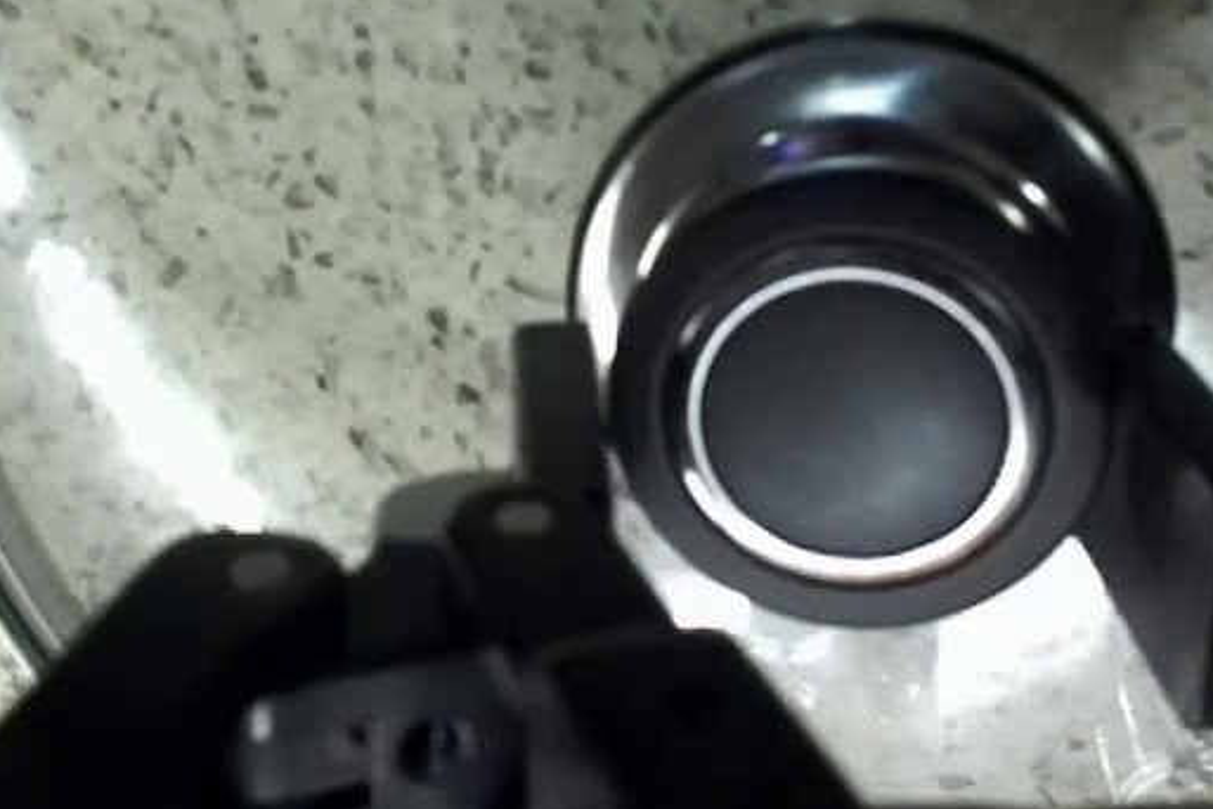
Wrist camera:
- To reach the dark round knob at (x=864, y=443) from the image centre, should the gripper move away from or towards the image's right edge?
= towards
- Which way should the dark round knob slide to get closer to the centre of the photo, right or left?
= left
